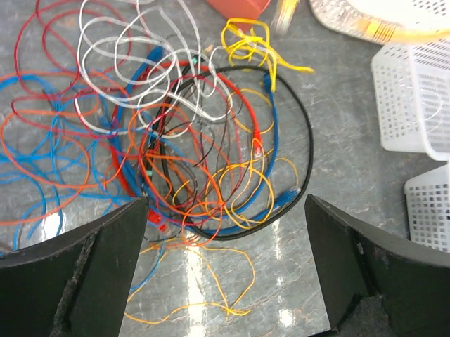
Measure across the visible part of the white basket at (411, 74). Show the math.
True size ≈ 17.4 cm
Opposite edges: (410, 45), (410, 152)
Size in pixels = 152 - 45 = 107 px
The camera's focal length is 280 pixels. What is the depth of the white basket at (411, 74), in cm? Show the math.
Distance from the camera = focal length · true size / size in pixels = 280 · 17.4 / 107 = 45.5 cm
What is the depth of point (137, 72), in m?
0.349
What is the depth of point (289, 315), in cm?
39.9
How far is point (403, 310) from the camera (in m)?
0.066
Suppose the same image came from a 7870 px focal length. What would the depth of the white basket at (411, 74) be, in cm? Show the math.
Distance from the camera = focal length · true size / size in pixels = 7870 · 17.4 / 107 = 1279.8 cm
